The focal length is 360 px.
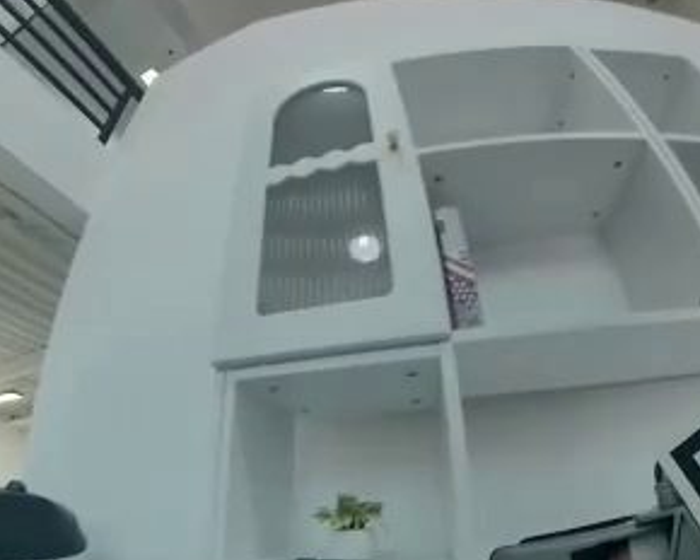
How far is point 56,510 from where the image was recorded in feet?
1.701

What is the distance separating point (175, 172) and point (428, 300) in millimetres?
1398

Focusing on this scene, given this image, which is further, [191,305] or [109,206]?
[109,206]

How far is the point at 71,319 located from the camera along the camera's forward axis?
1222 millimetres

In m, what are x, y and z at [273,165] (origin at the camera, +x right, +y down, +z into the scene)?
(-0.129, -0.204, 0.645)

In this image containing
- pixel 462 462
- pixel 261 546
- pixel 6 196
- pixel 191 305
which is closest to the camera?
pixel 462 462

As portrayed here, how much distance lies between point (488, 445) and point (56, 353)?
4.956ft

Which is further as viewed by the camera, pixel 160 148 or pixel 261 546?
pixel 160 148

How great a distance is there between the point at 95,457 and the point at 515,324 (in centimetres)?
113.5

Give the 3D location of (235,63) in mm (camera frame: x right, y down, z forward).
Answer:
(-566, -1171, 1854)

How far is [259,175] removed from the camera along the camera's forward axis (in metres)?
0.635

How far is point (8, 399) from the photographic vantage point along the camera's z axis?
12.046ft

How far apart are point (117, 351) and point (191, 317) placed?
1.056ft

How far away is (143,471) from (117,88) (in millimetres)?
2582

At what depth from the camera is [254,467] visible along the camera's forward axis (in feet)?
1.421

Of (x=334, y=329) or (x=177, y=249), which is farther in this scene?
(x=177, y=249)

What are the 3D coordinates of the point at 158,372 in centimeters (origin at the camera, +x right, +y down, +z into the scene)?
(-54.2, 24.2, 92.0)

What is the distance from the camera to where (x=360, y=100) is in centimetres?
69.3

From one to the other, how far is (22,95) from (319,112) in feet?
5.464

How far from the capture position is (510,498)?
50.6 centimetres

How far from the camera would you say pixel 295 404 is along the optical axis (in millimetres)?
534

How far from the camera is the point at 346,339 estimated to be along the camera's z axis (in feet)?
1.383

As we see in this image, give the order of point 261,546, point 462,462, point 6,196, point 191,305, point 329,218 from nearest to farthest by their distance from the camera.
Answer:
point 462,462 < point 261,546 < point 329,218 < point 191,305 < point 6,196
